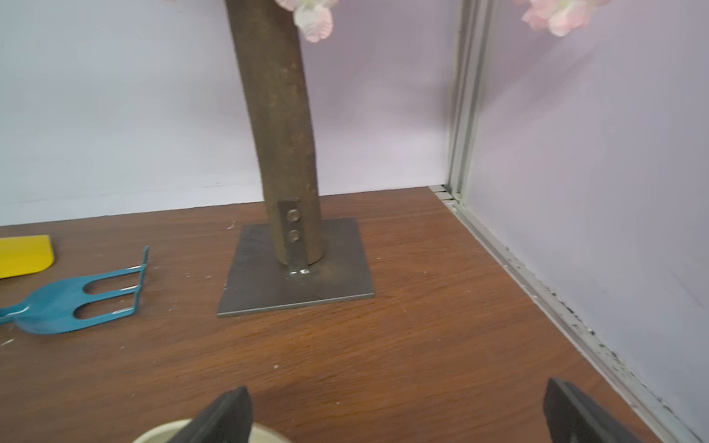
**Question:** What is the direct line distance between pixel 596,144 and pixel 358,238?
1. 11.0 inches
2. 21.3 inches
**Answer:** 1.

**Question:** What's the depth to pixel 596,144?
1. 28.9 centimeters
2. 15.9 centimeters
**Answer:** 1.

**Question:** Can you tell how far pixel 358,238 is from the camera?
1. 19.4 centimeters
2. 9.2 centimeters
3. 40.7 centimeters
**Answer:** 3.

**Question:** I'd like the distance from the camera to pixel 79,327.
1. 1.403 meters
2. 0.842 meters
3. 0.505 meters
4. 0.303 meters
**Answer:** 4.

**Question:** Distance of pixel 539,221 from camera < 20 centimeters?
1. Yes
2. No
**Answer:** 2.

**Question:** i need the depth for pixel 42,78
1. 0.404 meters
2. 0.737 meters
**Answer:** 1.

